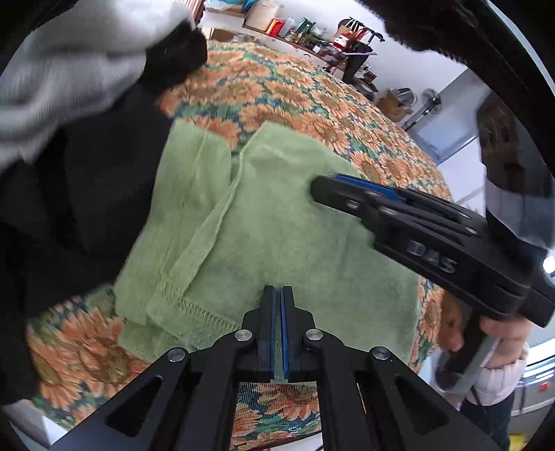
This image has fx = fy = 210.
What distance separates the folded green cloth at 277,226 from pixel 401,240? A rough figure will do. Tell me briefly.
Close to 3 in.
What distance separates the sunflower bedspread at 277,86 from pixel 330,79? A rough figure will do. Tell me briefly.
Close to 8 in.
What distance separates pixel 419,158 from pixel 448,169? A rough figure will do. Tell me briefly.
Close to 141 in.
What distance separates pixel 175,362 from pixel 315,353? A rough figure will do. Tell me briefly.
Close to 2 in.
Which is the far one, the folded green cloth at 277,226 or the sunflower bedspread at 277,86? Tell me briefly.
The sunflower bedspread is farther.
